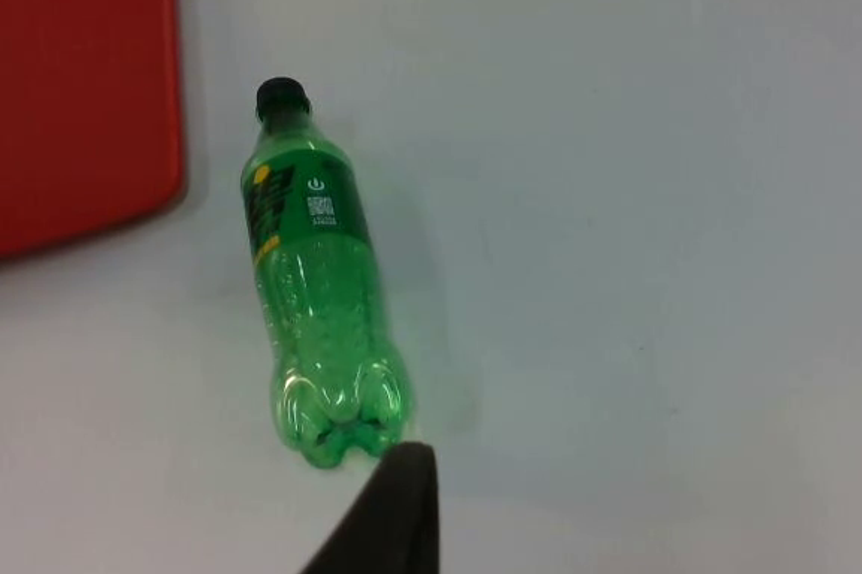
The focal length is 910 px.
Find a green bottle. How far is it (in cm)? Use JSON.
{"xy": [317, 277], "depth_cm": 42.6}
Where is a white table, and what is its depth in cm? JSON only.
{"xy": [673, 247], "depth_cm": 50.6}
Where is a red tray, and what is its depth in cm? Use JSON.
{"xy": [82, 51], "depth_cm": 62.4}
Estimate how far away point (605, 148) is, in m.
0.556
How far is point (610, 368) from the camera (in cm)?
45.8
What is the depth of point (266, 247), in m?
0.444
